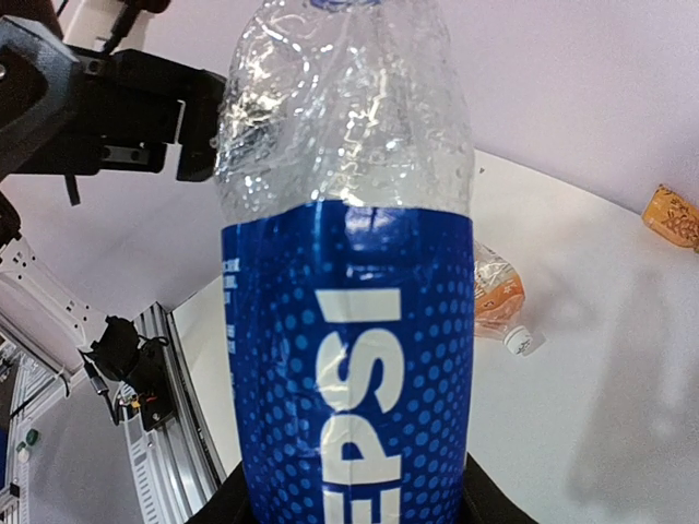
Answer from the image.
How far off is the point at (x=588, y=69) from whoever took this picture? Roughly is fine. Spell it out.
Answer:
Forty-one centimetres
Depth estimate for the point at (x=66, y=215), please. Roughly is fine. Spell it out.
Answer:
Fifty-five centimetres
Compare the depth of the point at (x=596, y=309) and the point at (x=481, y=190); which is closer to the camera?
Answer:
The point at (x=596, y=309)
Along the viewing direction, how far away is the point at (x=80, y=443)? Roughly is fine. Spell it out.
Answer:
Fifty-one centimetres
